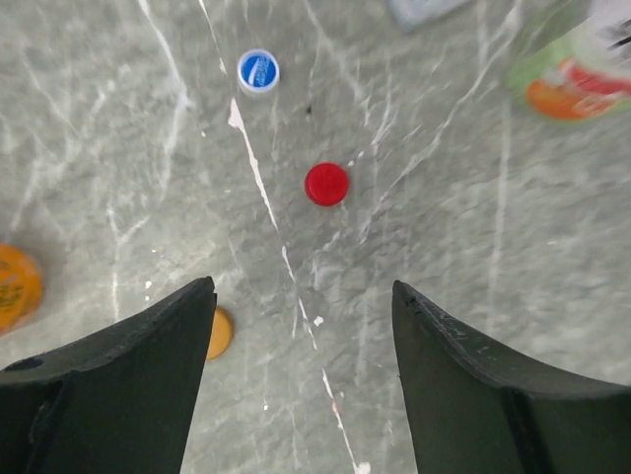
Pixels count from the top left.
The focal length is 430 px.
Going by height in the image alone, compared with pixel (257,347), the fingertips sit higher.
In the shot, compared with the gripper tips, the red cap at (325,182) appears higher.
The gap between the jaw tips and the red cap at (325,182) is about 18 centimeters.
